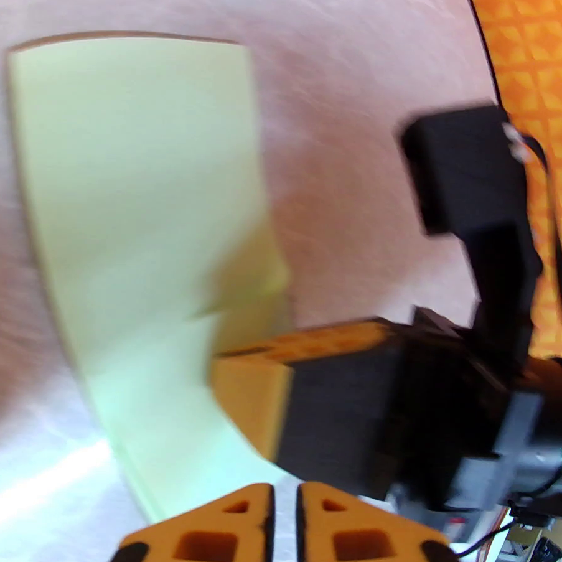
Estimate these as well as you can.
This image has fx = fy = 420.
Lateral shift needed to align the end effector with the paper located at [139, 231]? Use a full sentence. Seen from the wrist camera, the paper is offset from the fingertips by 3.6 cm to the left.
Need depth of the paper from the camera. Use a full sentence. In this image, the depth of the paper is roughly 13.6 cm.
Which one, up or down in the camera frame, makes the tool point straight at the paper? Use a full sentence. Going by the hand-eye camera, the hand must shift toward the paper up.
